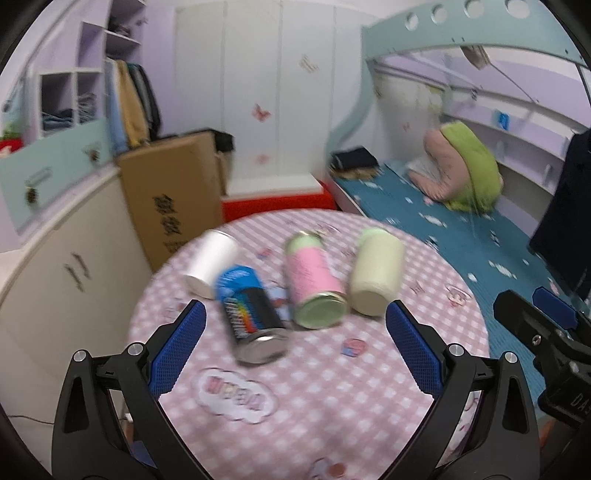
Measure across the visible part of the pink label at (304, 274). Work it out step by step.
Real span ≈ 5.3 cm
Opposite edges: (289, 278), (329, 269)
Apparent span = √((329 - 289)² + (278 - 269)²) = 41 px
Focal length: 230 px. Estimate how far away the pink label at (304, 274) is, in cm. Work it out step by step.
Depth = focal length · real span / apparent span = 230 · 5.3 / 41 = 29.7 cm
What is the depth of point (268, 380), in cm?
21.9
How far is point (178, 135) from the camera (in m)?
1.34
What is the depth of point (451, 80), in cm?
133.4
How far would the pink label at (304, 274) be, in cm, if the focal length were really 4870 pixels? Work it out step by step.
Depth = focal length · real span / apparent span = 4870 · 5.3 / 41 = 629.5 cm
